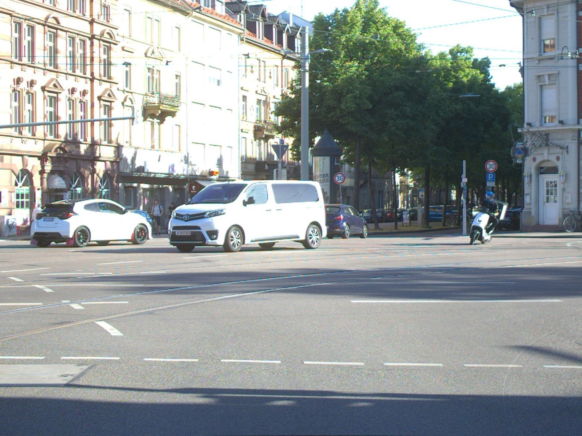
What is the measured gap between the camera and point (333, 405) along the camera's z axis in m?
8.86

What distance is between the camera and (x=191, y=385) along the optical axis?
9536mm

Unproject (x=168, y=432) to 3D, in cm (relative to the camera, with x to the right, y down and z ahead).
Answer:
(-77, 135, 791)

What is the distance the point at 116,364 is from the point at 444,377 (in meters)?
2.76

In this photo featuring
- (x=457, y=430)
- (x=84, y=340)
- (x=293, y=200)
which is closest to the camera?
(x=457, y=430)

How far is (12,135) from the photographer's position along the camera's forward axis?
208ft

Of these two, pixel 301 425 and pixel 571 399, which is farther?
pixel 571 399

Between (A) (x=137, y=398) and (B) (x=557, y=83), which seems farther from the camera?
(B) (x=557, y=83)

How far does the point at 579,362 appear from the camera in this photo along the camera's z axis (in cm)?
1129

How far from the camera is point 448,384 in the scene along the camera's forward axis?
391 inches

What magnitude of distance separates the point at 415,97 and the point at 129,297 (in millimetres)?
52986

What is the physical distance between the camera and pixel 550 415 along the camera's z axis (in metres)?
8.63

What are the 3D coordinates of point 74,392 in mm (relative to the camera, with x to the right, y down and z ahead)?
(-1561, 1250, 9012)

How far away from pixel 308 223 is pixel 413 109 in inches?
1411

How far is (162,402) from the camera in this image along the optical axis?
8823 millimetres

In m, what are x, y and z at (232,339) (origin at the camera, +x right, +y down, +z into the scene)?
(-0.58, 1.22, 12.56)

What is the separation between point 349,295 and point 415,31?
53939mm

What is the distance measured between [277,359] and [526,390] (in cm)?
245

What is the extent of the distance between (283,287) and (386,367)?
27.2 feet

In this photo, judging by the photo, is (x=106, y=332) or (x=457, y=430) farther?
(x=106, y=332)

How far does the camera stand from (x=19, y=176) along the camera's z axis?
64151 millimetres

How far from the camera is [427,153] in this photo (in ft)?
260

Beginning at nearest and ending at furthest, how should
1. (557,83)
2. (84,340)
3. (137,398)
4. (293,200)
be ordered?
(137,398) < (84,340) < (293,200) < (557,83)
